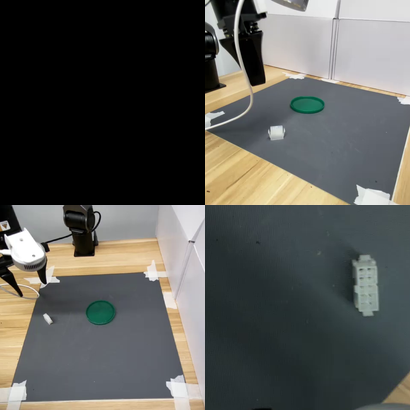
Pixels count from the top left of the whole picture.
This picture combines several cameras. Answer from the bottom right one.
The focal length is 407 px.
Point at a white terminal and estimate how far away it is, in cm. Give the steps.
Location: (365, 285)
Edges: (353, 286), (377, 285)
Size in pixels = √((377 − 353)² + (286 − 285)²) = 24 px
Real size ≈ 1.3 cm
Distance = focal length × real size / size in pixels = 407 × 1.3 / 24 = 22.0 cm
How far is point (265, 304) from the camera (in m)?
0.224
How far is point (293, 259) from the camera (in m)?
0.219
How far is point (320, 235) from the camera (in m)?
0.217
